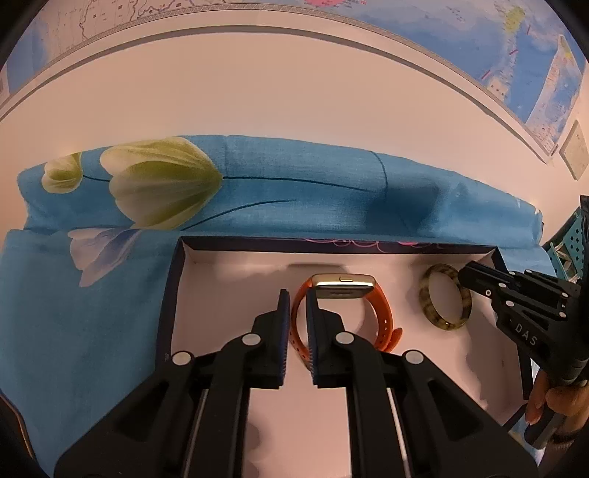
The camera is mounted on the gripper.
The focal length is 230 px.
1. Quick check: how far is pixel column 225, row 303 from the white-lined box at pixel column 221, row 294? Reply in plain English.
Pixel column 225, row 303 and the white-lined box at pixel column 221, row 294 sit about 0.7 cm from each other.
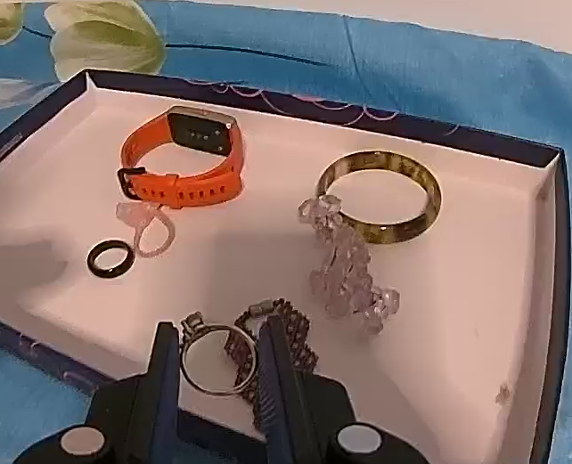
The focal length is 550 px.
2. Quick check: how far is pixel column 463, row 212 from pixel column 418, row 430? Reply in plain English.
Pixel column 463, row 212 and pixel column 418, row 430 sit about 11.9 cm from each other.
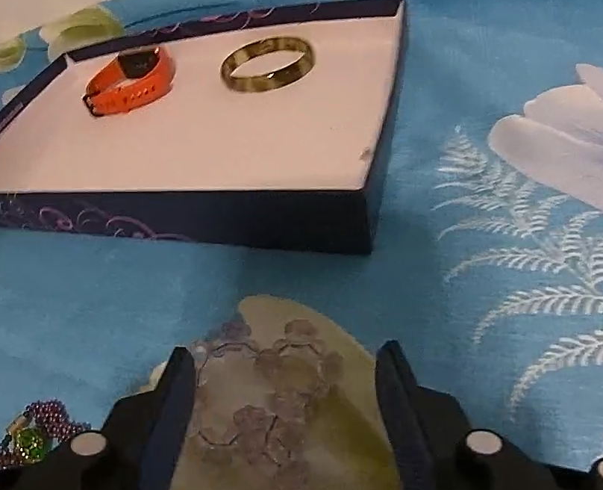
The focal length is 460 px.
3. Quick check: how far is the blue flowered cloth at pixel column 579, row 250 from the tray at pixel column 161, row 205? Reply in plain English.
The blue flowered cloth at pixel column 579, row 250 and the tray at pixel column 161, row 205 sit about 16.0 cm from each other.
